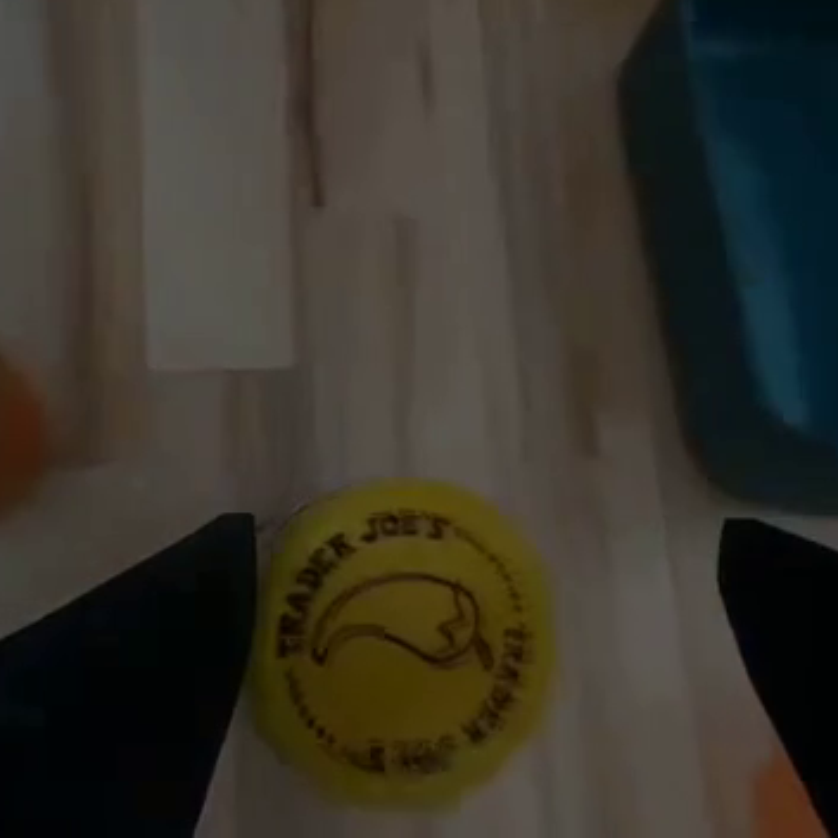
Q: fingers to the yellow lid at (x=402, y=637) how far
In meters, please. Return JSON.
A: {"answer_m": 0.020}
